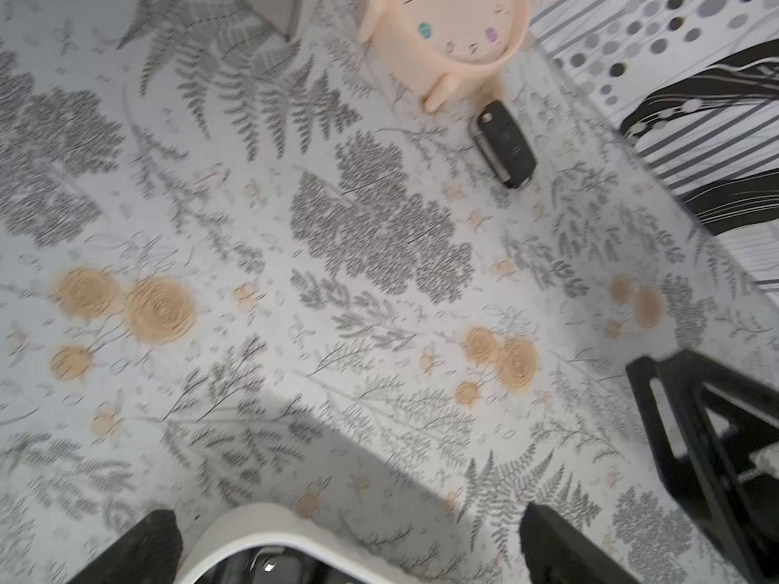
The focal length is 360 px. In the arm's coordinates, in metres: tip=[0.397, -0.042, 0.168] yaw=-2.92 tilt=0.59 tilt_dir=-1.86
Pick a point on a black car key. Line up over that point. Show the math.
Black car key: pixel (498, 135)
Where the gripper would land: (272, 408)
Error right in the image: about 0.176 m
Error up in the image: about 0.196 m
Image right, in the arm's axes = (cos(yaw), sin(yaw)) = (cos(-2.92), sin(-2.92)) = (-0.976, -0.220)
Image up, in the arm's axes = (-sin(yaw), cos(yaw)) = (0.220, -0.976)
Move = error right * image right + error up * image up = 0.176 * (-0.976, -0.220) + 0.196 * (0.220, -0.976) = (-0.129, -0.230) m
Target = tip + move = (0.397, -0.042) + (-0.129, -0.230) = (0.268, -0.272) m
Distance to move = sqrt((-0.129)^2 + (-0.230)^2) = 0.264 m
Lined up before the move (within 0.02 m)? 0.264 >= 0.02, so no
